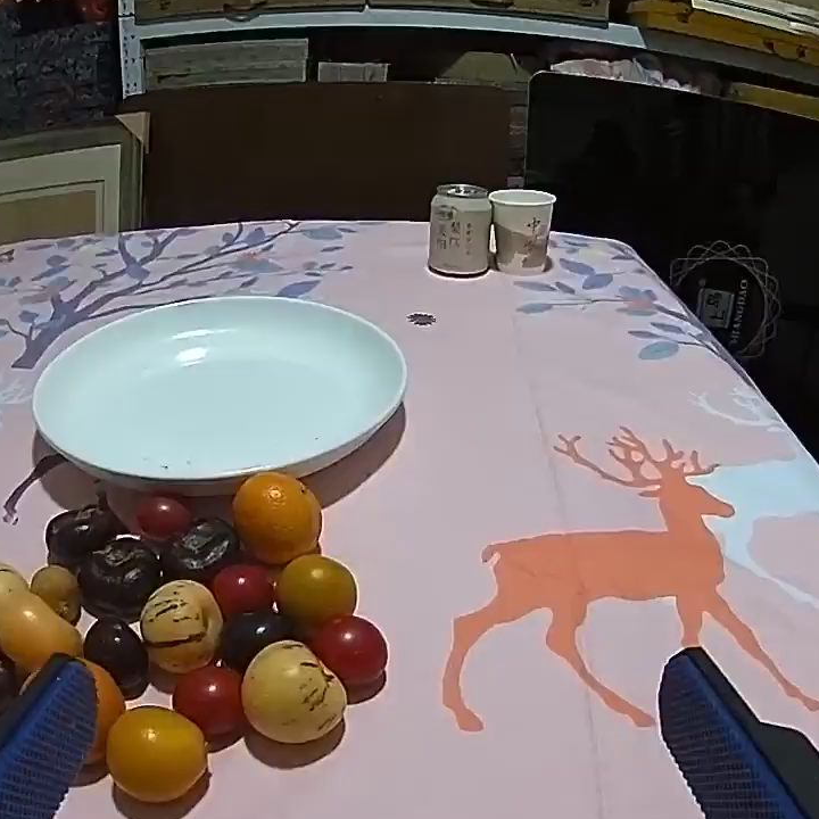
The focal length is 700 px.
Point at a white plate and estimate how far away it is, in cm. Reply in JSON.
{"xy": [216, 390], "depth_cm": 49.9}
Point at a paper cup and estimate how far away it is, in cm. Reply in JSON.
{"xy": [520, 211], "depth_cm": 69.2}
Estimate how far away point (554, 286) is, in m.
0.713
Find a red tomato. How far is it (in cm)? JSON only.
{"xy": [349, 642], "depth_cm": 28.8}
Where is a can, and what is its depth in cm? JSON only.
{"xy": [463, 206], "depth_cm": 68.7}
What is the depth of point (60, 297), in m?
0.674
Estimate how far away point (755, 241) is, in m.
1.388
